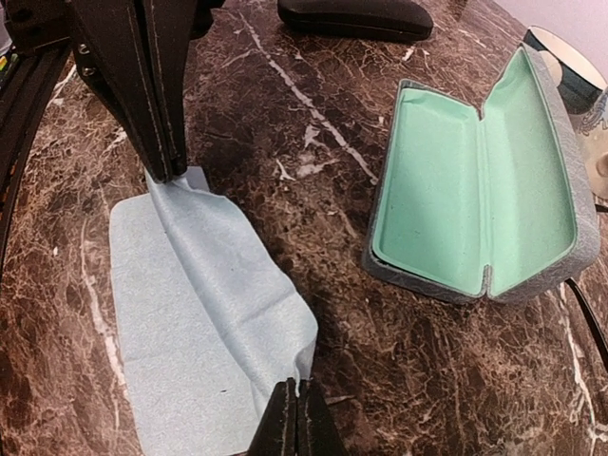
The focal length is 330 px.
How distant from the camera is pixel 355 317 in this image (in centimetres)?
14.8

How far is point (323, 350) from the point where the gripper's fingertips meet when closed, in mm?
48

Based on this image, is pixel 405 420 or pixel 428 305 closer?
pixel 405 420

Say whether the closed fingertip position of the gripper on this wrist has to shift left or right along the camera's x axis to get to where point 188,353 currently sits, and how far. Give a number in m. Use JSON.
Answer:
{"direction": "left", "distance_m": 0.047}

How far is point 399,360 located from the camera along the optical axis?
0.457 ft

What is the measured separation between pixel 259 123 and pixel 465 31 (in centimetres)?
34.3

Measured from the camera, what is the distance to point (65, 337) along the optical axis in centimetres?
12.7

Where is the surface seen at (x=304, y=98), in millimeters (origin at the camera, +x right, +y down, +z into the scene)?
(7, -93, 221)

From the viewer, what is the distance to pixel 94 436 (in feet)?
0.35

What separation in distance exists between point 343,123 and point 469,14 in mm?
395

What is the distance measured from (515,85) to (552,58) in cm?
12.3

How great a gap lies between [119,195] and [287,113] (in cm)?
12.0

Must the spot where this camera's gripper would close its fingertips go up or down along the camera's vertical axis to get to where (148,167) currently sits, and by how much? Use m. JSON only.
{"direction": "up", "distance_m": 0.075}

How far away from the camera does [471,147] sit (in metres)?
0.20

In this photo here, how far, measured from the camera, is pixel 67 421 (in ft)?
0.35

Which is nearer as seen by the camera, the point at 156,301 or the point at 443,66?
the point at 156,301

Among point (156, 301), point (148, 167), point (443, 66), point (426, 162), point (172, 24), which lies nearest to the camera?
point (172, 24)

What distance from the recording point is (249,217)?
16.9 cm

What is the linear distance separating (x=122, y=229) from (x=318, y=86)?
0.557ft

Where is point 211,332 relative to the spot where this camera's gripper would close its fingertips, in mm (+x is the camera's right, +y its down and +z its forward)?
(-38, -6, 44)

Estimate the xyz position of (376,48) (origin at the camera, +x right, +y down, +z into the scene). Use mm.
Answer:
(78, -171, 272)

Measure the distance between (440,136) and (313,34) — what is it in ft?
0.52

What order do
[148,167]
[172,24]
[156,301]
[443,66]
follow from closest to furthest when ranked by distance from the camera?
1. [172,24]
2. [148,167]
3. [156,301]
4. [443,66]

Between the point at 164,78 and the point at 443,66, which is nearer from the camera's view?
the point at 164,78

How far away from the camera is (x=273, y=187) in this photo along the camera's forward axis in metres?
0.18

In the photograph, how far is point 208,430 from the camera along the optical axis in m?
0.12

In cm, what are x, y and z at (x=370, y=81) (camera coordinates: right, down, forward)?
(6.1, -11.9, 24.1)
